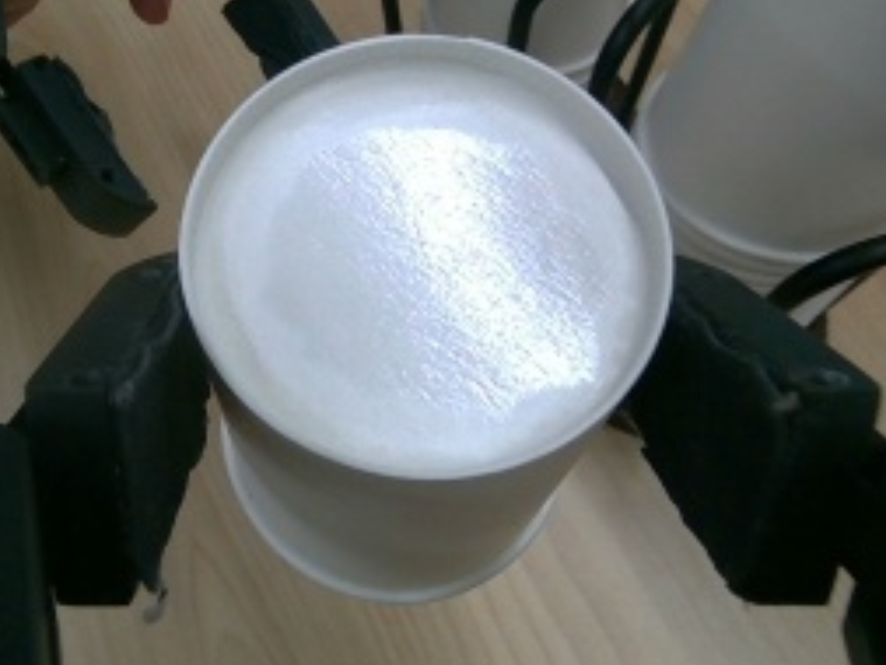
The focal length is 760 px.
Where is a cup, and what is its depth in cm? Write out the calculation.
Position in the image: (421, 243)
Edges: (197, 174), (593, 426)
Apparent span = √((593 − 197)² + (426 − 174)²) = 469 px
Real span ≈ 5.2 cm
Depth = focal length × real span / apparent span = 760 × 5.2 / 469 = 8.4 cm
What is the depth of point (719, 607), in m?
0.24
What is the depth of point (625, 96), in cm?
28.4
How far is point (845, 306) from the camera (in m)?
0.29
